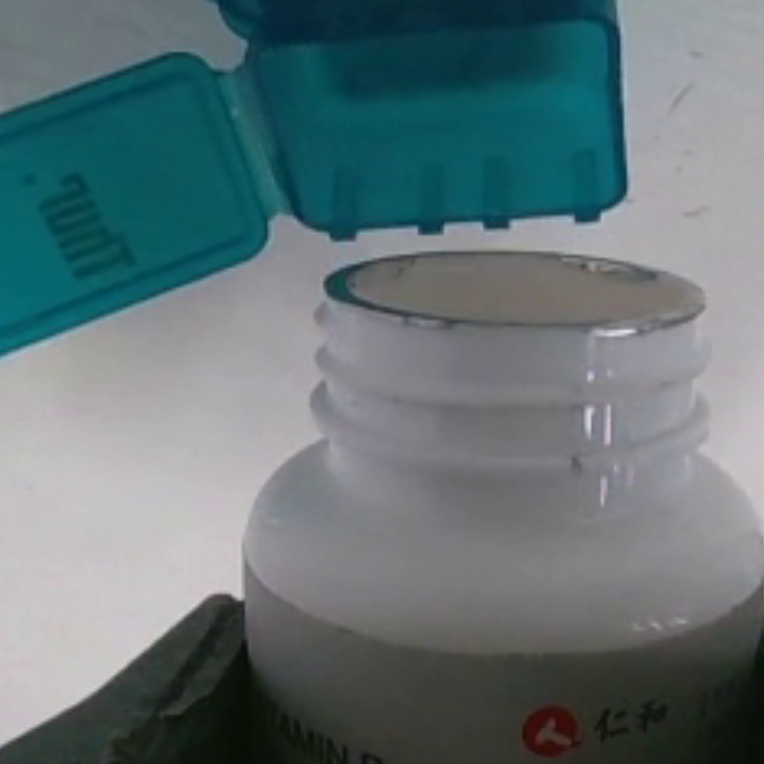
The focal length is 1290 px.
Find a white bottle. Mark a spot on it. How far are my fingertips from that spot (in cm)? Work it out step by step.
Where the fingertips would meet: pixel (505, 612), depth ≈ 14.9 cm
White bottle: pixel (507, 573), depth ≈ 10.4 cm
Forward = object depth − fingertip depth = 10.4 − 14.9 = -4.5 cm
Right of the fingertips ≈ 0.0 cm
Down from the fingertips ≈ -0.9 cm
Straight-line distance = √(forward² + right² + down²) = √((-4.5)² + 0.0² + (-0.9)²) = 4.6 cm
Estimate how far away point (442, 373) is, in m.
0.102
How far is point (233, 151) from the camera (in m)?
0.137
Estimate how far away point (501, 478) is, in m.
0.104
